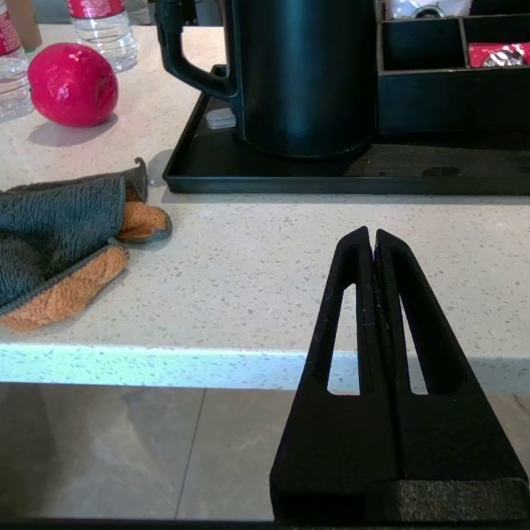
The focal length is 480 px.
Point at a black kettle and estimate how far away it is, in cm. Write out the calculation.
Position in the image: (298, 84)
Edge pixels: (177, 77), (375, 77)
Span in the image = 375 − 177 = 198 px
Actual span ≈ 17.3 cm
Depth = focal length × actual span / span in the image = 480 × 17.3 / 198 = 41.9 cm
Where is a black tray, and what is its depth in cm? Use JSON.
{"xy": [512, 162], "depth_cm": 44.2}
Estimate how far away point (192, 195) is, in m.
0.41
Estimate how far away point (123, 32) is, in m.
0.59
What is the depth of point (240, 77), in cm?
41.2
